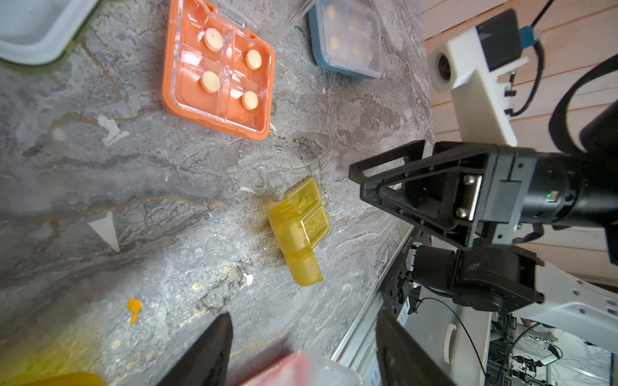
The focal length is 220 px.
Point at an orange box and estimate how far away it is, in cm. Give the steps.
Pixel: (217, 111)
Opposite edges: (164, 64), (274, 74)
Size in pixels = sqrt((274 - 164)^2 + (74 - 64)^2) = 110 px
Physical size: about 7.0 cm
Depth = focal length * physical size / size in pixels = 220 * 7.0 / 110 = 14.0 cm
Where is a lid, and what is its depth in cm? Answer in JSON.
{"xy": [54, 19], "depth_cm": 8.6}
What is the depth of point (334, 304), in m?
0.245
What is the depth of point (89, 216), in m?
0.106
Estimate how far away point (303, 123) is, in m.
0.204
